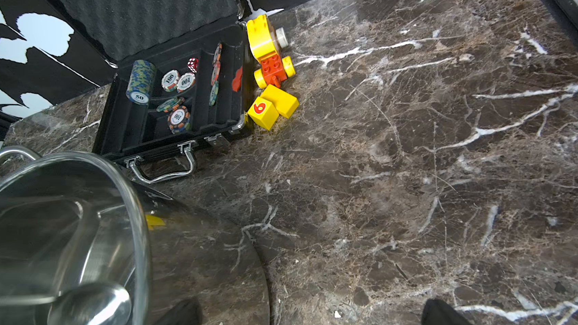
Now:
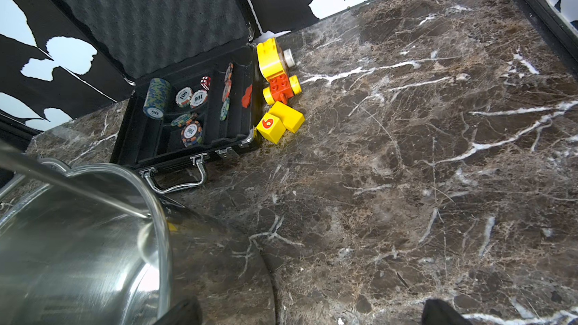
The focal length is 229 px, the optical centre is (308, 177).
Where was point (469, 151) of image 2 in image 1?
[472, 136]
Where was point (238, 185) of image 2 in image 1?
[229, 174]
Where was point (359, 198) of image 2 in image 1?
[356, 187]
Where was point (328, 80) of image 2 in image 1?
[323, 62]
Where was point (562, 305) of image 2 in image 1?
[566, 296]
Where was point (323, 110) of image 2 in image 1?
[318, 94]
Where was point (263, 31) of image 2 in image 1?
[253, 9]
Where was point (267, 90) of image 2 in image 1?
[258, 73]
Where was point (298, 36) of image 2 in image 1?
[292, 14]
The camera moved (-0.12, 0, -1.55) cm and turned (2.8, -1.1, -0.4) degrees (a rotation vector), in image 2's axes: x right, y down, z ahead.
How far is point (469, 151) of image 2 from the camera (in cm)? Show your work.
Match in image 1: (472, 136)
Lens distortion: small
Corrected for the turn = (472, 136) rotated by (-2.8, 1.1, 0.4) degrees = (478, 148)
Disparity in x = 478 - 469 = 9 px, too small to triangulate
Estimated depth ≈ 27.4 cm
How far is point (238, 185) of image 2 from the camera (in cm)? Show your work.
Match in image 1: (229, 174)
Lens distortion: small
Corrected for the turn = (229, 174) rotated by (-2.8, 1.1, 0.4) degrees = (234, 185)
Disparity in x = 234 - 238 = -4 px, too small to triangulate
Estimated depth ≈ 35.5 cm
